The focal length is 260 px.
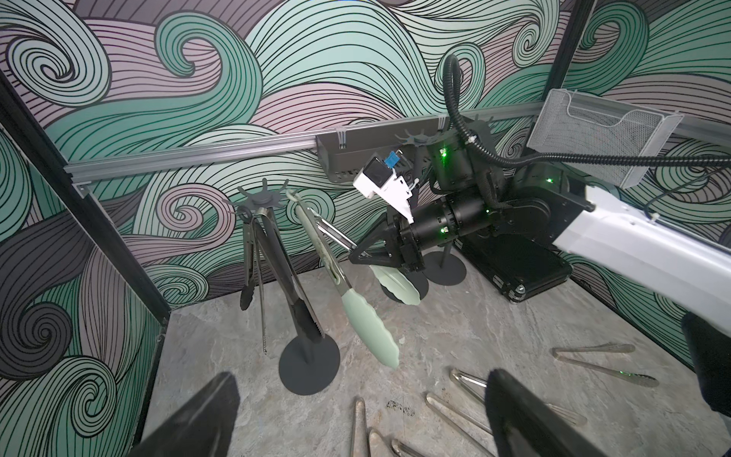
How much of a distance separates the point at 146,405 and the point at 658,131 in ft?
3.958

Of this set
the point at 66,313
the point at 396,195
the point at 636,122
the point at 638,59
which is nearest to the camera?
the point at 396,195

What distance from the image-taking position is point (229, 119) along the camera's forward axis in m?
0.548

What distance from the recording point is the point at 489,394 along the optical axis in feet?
0.301

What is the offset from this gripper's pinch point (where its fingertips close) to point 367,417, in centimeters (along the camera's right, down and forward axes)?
(1.4, 29.2, 41.3)

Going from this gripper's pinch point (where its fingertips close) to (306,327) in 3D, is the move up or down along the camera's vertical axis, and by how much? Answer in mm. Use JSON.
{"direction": "down", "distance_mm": 93}

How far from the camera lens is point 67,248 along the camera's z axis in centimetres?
48.6

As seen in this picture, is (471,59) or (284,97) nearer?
(284,97)

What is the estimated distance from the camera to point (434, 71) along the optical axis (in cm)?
63.0

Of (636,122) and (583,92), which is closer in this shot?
(636,122)

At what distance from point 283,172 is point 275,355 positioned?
0.419 metres

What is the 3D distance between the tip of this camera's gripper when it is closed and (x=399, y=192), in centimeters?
25.3

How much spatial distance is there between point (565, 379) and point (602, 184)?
1.657ft

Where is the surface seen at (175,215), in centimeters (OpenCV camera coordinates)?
(-44.7, -4.0, 61.7)

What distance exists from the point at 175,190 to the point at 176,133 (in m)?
0.124

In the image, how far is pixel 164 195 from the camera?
58.6 cm

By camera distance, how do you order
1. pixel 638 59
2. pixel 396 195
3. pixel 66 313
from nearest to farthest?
pixel 396 195
pixel 66 313
pixel 638 59

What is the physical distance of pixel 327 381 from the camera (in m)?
0.560

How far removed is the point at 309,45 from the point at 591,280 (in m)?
0.985

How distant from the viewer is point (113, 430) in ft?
1.607

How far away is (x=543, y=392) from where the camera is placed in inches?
21.04

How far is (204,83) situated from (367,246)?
447 mm

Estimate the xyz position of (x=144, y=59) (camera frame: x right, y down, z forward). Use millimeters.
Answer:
(-382, -289, 453)

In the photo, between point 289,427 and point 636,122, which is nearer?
point 289,427

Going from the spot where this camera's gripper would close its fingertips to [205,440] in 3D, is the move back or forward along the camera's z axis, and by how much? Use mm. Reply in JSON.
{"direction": "back", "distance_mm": 21}

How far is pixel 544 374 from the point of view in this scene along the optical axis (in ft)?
1.838

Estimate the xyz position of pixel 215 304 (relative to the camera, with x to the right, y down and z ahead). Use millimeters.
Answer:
(-409, 187, 721)
